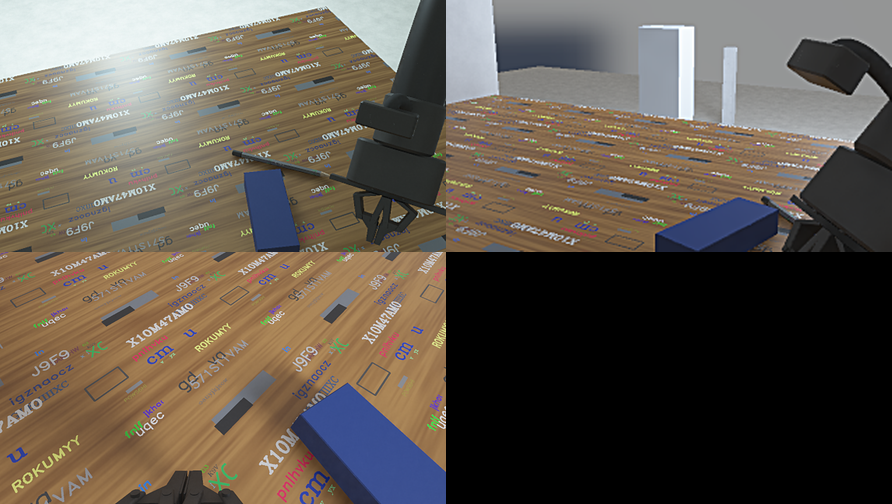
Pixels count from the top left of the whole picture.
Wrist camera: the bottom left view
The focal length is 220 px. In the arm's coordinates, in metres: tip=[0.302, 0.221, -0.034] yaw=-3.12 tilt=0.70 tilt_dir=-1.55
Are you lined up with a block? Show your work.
Block: pixel (368, 452)
Spot straight below the gripper: (192, 492)
Offset right in the image ≈ 0.110 m
Offset up in the image ≈ 0.020 m
Image right, in the arm's axes = (cos(yaw), sin(yaw)) = (cos(-3.12), sin(-3.12)) = (-1.000, -0.022)
Image up, in the arm's axes = (-sin(yaw), cos(yaw)) = (0.022, -1.000)
Move = offset right * image right + offset up * image up = 0.110 * (-1.000, -0.022) + 0.020 * (0.022, -1.000) = (-0.110, -0.022) m
Target = tip + move = (0.302, 0.221) + (-0.110, -0.022) = (0.192, 0.199) m
Length of the move = sqrt((-0.110)^2 + (-0.022)^2) = 0.112 m
Lined up (within 0.02 m)? 0.112 >= 0.02, so no
